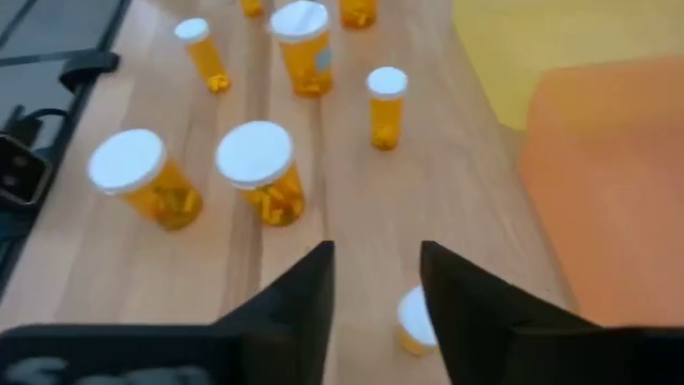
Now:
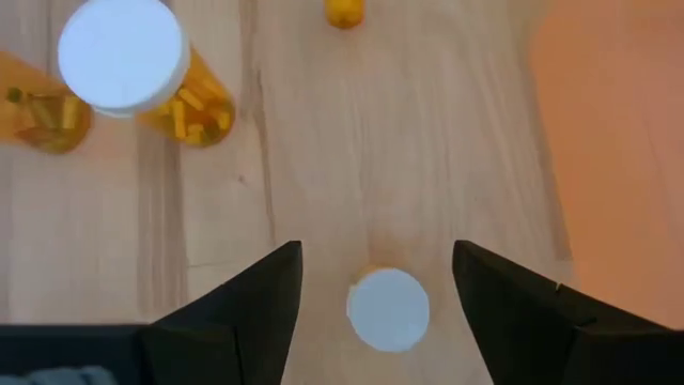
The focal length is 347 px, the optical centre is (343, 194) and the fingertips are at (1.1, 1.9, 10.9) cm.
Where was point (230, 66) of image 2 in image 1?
[305, 174]
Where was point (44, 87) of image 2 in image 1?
[176, 184]
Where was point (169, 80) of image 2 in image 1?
[279, 170]
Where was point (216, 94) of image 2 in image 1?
[294, 191]
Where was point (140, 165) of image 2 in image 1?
[231, 239]
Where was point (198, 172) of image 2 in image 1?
[275, 243]
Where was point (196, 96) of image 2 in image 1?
[279, 192]
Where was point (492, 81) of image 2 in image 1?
[495, 185]
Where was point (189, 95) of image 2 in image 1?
[275, 191]
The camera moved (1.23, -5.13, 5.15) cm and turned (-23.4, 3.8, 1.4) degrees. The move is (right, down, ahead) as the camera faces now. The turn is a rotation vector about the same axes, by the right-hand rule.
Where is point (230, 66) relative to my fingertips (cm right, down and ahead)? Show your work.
Match in image 1: (305, 174)
Lens distortion: small
Corrected for the turn = (305, 174) rotated by (23.4, -3.8, -1.4) degrees = (273, 20)
Disparity in y = 20 - 66 = -46 px
Pixels from centre = 20 - 194 = -174 px
Depth = (focal length * move down - pixels from centre * move ahead) / disparity = (347 * (-5.13) - (-174) * 5.15) / (-46) = (-1780.11 - (-896.1)) / (-46) = -884.01 / (-46) = 19.2 cm
Right of the camera = (x - centre x) * depth / focal length = (230 - 343) * 19.2 / 347 = -6.3 cm
Down from the camera = (y - centre y) * depth / focal length = (66 - 194) * 19.2 / 347 = -7.1 cm
From the fingertips = (right, down, depth) - fingertips = (-6.3, -7.1, 19.2) - (1.1, 1.9, 10.9) = (-7.4, -9.0, 8.3) cm
Would closing now pinch that exact spot? no
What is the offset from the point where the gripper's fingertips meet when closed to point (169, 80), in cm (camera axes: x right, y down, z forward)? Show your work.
Match in image 1: (279, 170)
Lens distortion: small
Corrected for the turn = (279, 170) rotated by (23.4, -3.8, -1.4) degrees = (242, 15)
Disparity in x = 242 - 169 = 73 px
Pixels from centre = 242 - 343 = -101 px
Depth = (focal length * move right - pixels from centre * move ahead) / disparity = (347 * 1.23 - (-101) * 5.15) / 73 = (426.81 - (-520.15)) / 73 = 946.96 / 73 = 13.0 cm
Right of the camera = (x - centre x) * depth / focal length = (169 - 343) * 13.0 / 347 = -6.5 cm
Down from the camera = (y - centre y) * depth / focal length = (80 - 194) * 13.0 / 347 = -4.3 cm
From the fingertips = (right, down, depth) - fingertips = (-6.5, -4.3, 13.0) - (1.1, 1.9, 10.9) = (-7.6, -6.2, 2.1) cm
Would closing now pinch that exact spot? no
